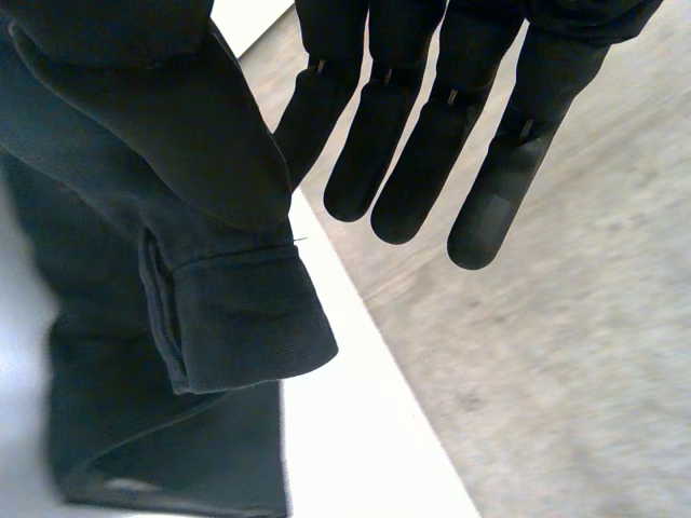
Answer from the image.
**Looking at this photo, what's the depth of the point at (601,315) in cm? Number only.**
53.7

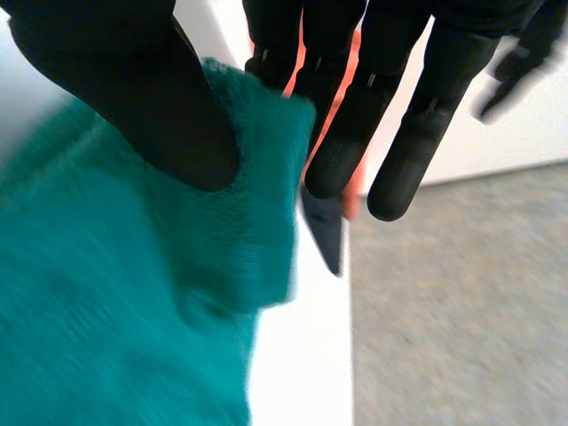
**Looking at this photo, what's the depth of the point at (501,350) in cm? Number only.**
54.6

